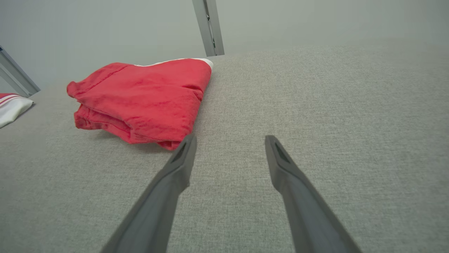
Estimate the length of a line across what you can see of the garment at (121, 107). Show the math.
True size ≈ 15.0 cm
Edge pixels: (77, 110), (199, 103)
Apparent size = √((199 - 77)² + (110 - 103)²) = 122 px
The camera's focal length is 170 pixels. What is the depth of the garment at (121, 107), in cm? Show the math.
Distance from the camera = focal length · true size / apparent size = 170 · 15.0 / 122 = 20.9 cm
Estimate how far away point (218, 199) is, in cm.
14.9
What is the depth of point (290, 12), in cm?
56.9
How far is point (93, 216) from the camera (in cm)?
16.1
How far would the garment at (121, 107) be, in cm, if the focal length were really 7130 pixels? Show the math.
Distance from the camera = focal length · true size / apparent size = 7130 · 15.0 / 122 = 876.6 cm
